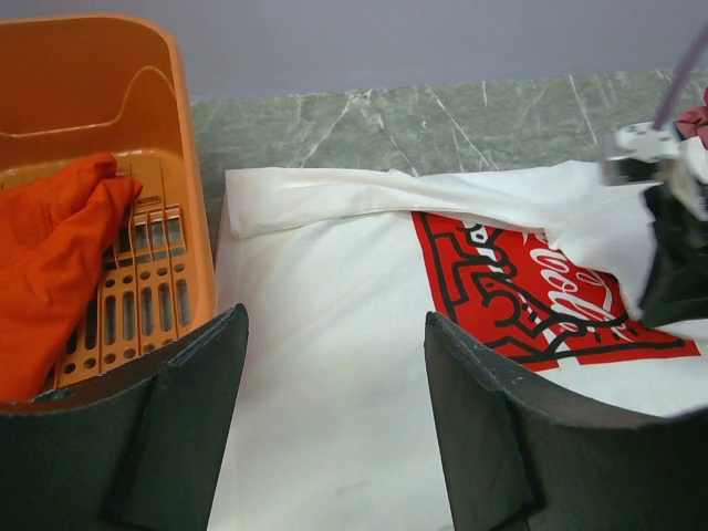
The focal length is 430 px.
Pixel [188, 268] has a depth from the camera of 42 centimeters.
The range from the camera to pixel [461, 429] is 10 centimeters.
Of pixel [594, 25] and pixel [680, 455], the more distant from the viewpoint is pixel [594, 25].
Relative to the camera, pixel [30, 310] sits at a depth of 33 centimeters.
